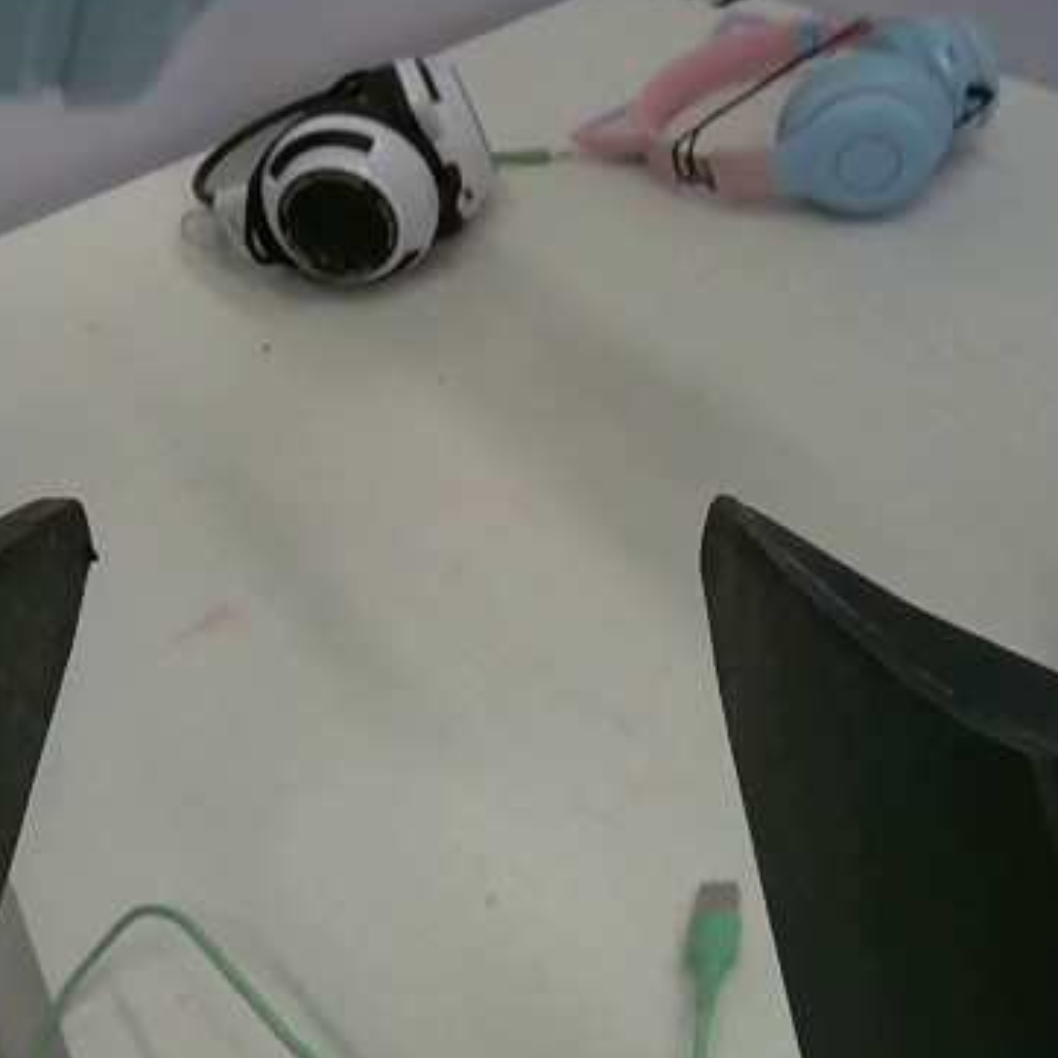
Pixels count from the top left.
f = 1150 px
Hey, how wide's the blue ear cup at pixel 863,130?
1: 8.4 cm 2: 5.9 cm 3: 2.9 cm 4: 4.2 cm
=> 1: 8.4 cm
What's the range from the camera to the blue ear cup at pixel 863,130?
1: 127.8 cm 2: 58.3 cm
=> 2: 58.3 cm
